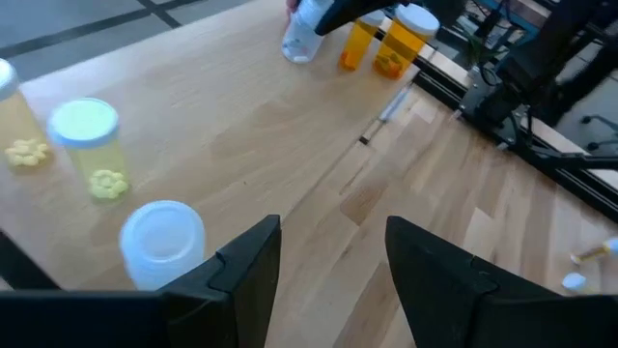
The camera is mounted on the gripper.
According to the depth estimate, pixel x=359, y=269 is 37cm from the camera.
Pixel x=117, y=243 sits 17cm from the camera.
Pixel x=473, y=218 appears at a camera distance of 48cm.
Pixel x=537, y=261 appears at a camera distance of 47cm.
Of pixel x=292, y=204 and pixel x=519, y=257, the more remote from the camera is pixel x=519, y=257.
